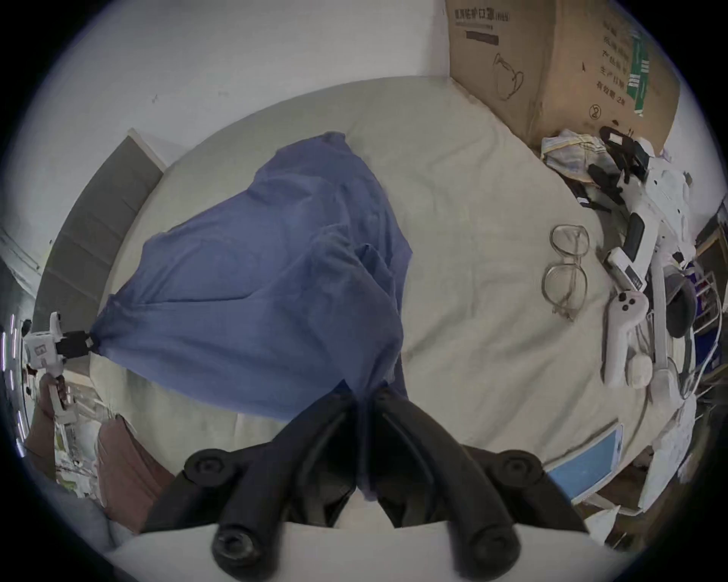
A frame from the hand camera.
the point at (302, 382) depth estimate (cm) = 18.4
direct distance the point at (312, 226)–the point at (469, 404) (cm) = 25.9
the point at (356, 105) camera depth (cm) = 42.8
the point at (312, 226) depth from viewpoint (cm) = 25.3
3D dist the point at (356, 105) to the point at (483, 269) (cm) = 53.5
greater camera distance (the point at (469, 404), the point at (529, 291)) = point at (529, 291)
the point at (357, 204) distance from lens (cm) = 25.1
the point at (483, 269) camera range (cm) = 21.2
